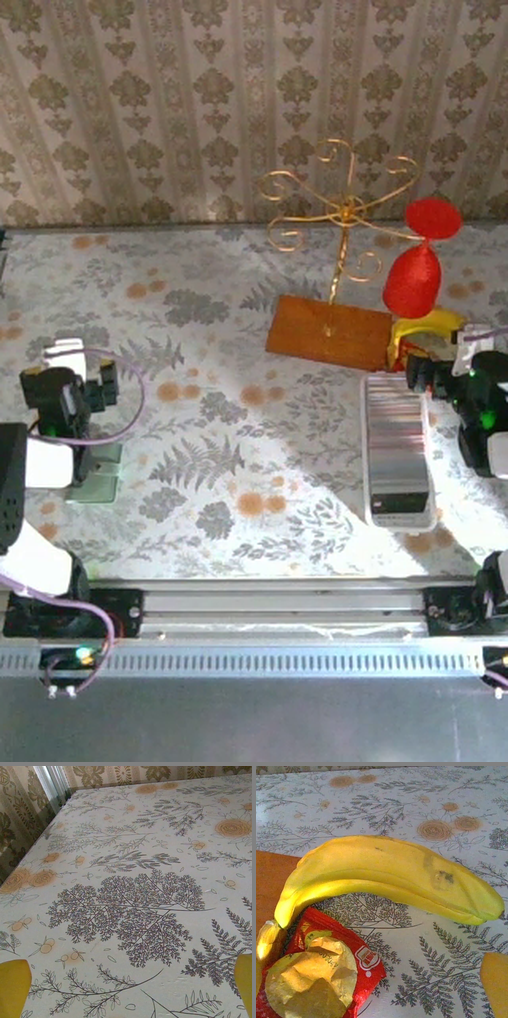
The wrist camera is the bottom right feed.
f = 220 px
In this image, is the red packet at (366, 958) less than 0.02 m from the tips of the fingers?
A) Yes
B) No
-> B
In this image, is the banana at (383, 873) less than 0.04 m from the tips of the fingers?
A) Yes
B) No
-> B
